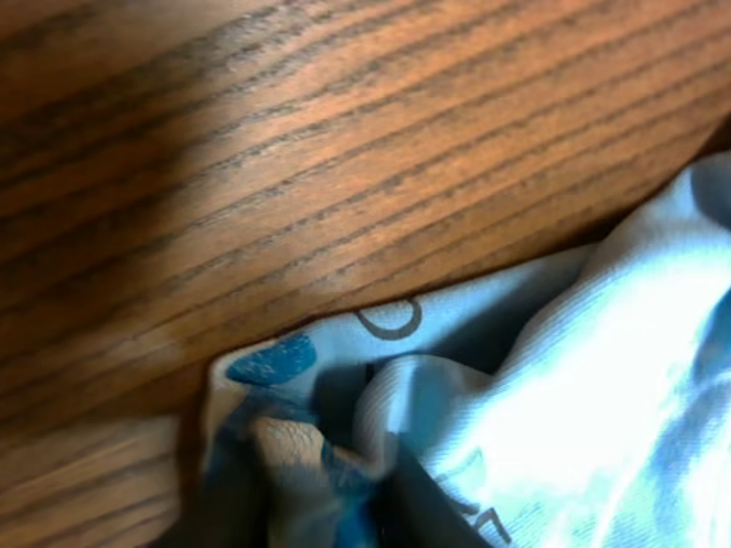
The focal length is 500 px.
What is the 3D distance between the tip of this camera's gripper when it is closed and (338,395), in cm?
1.2

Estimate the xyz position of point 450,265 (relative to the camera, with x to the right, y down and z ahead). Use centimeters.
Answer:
(1.8, -0.2, 11.1)

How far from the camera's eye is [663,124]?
12.2cm

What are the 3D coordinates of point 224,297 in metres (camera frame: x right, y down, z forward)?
(-0.027, 0.004, 0.091)

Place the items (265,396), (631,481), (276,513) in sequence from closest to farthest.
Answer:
(276,513), (265,396), (631,481)

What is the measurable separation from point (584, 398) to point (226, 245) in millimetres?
81

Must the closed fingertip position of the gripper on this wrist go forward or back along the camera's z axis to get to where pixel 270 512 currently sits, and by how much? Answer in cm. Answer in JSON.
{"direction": "back", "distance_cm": 2.0}

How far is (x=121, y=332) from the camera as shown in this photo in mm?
85

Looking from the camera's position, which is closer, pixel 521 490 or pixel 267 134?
pixel 267 134

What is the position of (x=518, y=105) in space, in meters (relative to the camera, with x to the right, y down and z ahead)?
(0.031, -0.034, 0.103)

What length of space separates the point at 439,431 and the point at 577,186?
6.5 centimetres

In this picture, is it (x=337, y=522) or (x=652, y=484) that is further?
(x=652, y=484)

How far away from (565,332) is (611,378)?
1.8 cm

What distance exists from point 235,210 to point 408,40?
0.043 m

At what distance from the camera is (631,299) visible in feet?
0.348

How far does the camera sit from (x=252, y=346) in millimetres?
97

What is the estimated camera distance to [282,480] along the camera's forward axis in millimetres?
75

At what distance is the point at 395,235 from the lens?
10.2cm

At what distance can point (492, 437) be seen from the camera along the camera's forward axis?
0.100 metres

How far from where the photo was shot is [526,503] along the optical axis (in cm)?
11.3

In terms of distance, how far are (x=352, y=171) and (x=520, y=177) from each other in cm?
4.0

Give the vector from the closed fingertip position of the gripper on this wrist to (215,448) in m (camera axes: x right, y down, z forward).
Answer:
(-0.022, 0.000, 0.001)

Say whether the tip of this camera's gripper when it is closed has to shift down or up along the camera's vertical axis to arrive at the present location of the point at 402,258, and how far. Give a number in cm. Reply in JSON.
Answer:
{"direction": "up", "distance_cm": 3.7}

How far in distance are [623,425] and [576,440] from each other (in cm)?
1.4

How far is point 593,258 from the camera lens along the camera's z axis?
11.7 centimetres

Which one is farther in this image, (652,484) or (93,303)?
(652,484)

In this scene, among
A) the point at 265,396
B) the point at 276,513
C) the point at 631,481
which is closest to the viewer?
the point at 276,513
